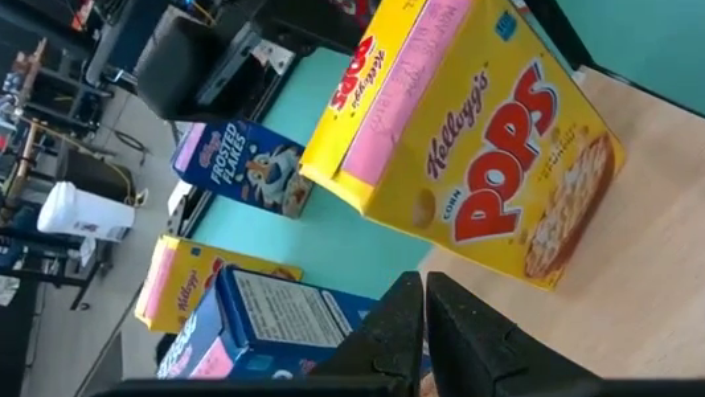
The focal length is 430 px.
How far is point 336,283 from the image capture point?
0.37 meters

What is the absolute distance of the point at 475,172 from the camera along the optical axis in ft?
0.43

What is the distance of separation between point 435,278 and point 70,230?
424.1cm

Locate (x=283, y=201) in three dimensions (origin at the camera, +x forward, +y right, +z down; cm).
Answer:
(42.8, -6.7, 0.4)

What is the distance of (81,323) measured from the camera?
3.94 meters

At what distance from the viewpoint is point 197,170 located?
378mm

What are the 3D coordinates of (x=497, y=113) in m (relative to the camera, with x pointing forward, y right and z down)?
(0.122, 0.042, -0.025)

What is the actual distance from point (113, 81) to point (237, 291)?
949mm

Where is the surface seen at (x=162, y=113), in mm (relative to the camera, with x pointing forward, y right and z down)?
(191, -81, -36)

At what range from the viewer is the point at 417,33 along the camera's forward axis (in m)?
0.11

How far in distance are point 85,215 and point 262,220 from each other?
12.396 ft

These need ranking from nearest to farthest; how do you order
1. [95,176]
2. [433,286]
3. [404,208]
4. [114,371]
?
1. [433,286]
2. [404,208]
3. [114,371]
4. [95,176]

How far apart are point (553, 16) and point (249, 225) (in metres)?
0.40

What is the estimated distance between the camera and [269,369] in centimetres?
14.6

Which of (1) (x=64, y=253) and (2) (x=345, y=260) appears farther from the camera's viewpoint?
(1) (x=64, y=253)

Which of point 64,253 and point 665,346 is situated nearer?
point 665,346

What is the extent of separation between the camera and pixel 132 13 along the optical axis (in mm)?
842

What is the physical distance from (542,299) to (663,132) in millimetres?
89

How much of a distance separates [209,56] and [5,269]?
450.3 cm

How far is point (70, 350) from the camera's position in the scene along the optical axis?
392.4 cm

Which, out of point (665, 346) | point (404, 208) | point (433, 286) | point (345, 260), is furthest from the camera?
point (345, 260)

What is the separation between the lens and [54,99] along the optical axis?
17.059ft

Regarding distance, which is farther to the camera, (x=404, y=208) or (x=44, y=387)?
(x=44, y=387)
